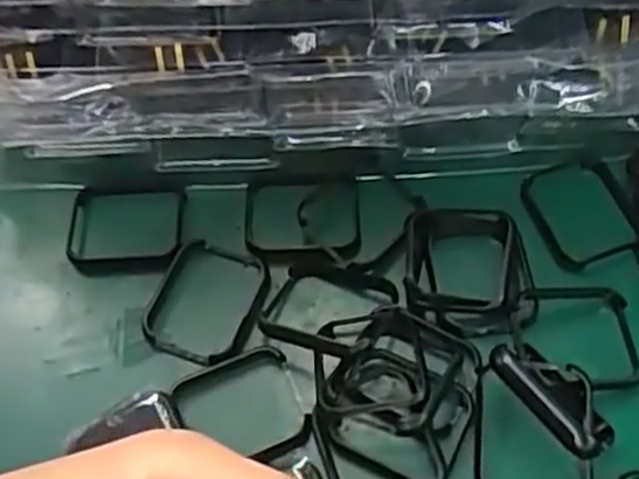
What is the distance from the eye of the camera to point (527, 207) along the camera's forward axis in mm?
314

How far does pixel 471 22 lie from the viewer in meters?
0.260

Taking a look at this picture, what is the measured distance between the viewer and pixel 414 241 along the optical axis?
0.301 m

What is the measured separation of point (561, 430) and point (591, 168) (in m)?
0.123

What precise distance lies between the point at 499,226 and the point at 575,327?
0.151ft

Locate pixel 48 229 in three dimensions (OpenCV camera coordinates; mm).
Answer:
(-109, -4, 330)

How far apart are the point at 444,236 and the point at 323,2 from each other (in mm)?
102

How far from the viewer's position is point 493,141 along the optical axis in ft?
1.015

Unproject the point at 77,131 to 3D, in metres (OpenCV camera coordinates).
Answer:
(-0.089, -0.040, 0.301)

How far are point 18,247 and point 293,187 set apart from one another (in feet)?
0.374

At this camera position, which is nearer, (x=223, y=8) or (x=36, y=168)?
(x=223, y=8)

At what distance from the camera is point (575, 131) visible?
1.002ft

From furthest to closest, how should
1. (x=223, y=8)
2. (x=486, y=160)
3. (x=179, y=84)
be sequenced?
(x=486, y=160), (x=179, y=84), (x=223, y=8)

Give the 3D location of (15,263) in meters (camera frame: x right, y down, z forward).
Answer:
(-0.122, 0.009, 0.332)

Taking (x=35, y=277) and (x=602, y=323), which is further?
(x=35, y=277)

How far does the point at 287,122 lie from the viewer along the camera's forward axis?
29.7 cm

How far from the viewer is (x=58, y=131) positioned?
0.302 metres

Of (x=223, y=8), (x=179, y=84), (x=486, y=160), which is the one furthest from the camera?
(x=486, y=160)

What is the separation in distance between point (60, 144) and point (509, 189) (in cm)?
17.6

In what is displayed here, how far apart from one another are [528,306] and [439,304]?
3.2cm

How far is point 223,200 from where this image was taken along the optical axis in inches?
12.80

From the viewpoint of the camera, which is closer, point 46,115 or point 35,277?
point 46,115

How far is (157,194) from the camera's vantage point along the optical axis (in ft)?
1.074
